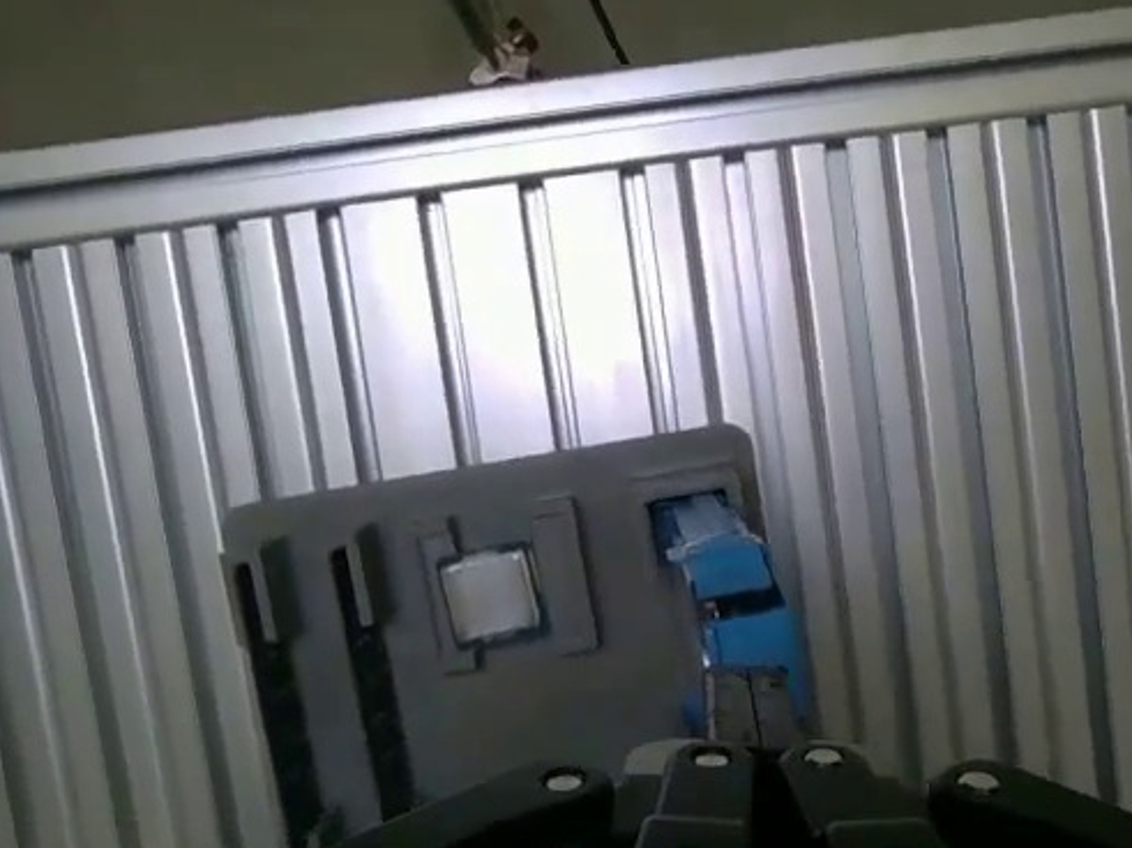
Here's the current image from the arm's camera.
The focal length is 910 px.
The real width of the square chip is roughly 0.035 metres.
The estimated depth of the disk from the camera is 0.198 metres.
